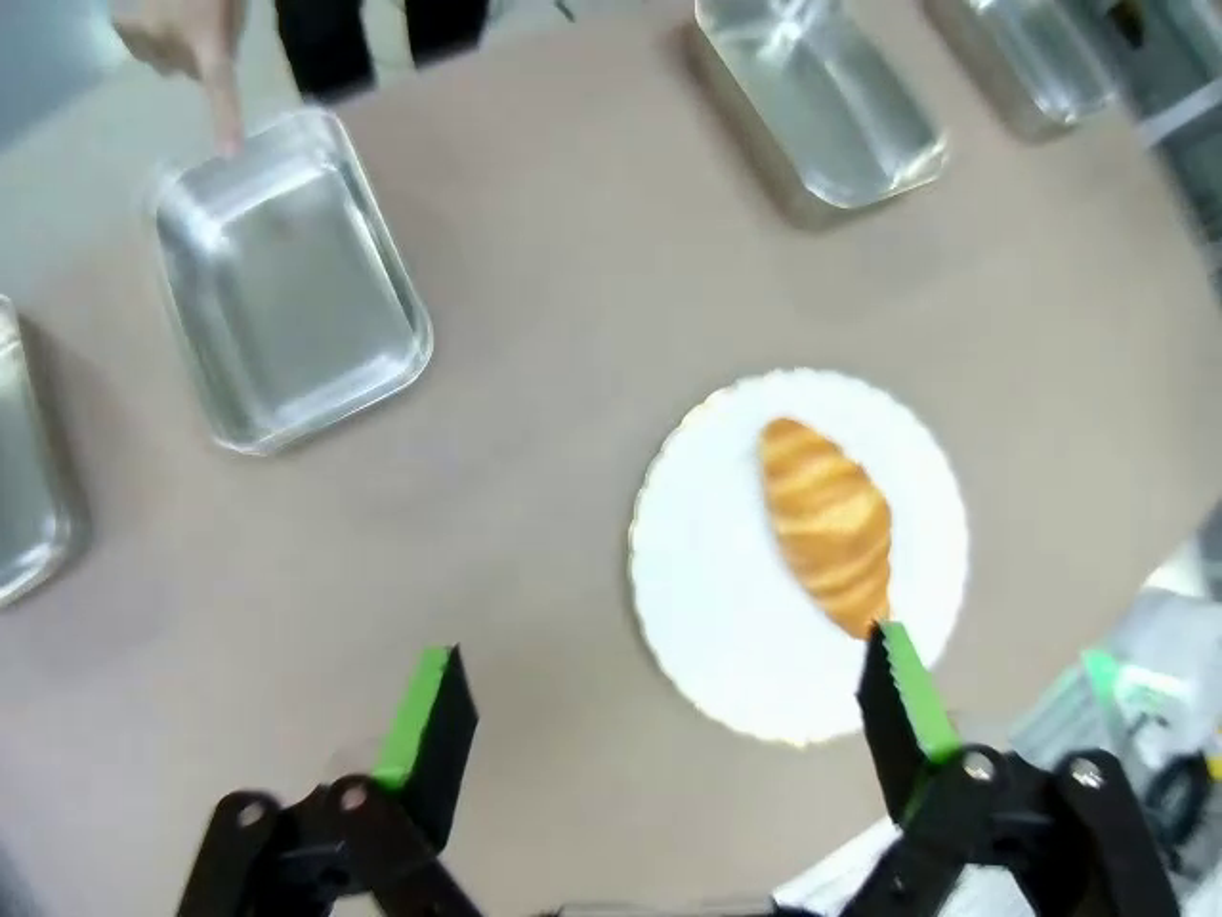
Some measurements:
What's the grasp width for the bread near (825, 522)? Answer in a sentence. The span of the bread near (825, 522) from edge to edge is 6.8 cm.
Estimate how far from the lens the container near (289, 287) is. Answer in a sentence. The camera is separated from the container near (289, 287) by 38.0 cm.
